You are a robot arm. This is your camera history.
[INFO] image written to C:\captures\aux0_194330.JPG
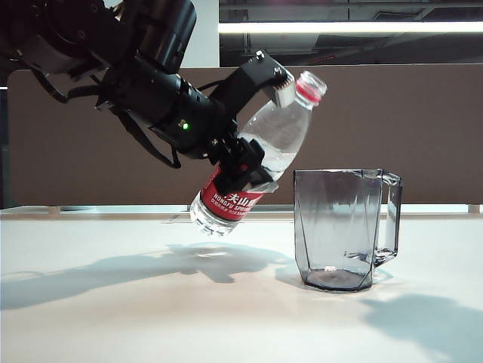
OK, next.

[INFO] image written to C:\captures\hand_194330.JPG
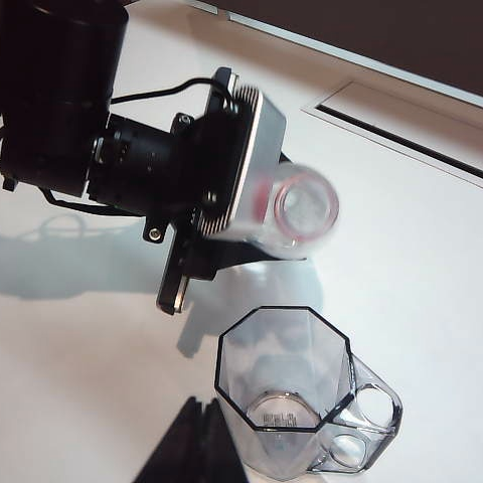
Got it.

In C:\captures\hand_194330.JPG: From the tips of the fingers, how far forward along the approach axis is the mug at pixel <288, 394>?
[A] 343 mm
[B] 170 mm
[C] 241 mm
B
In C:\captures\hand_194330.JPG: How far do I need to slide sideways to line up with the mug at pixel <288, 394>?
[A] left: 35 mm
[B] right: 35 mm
B
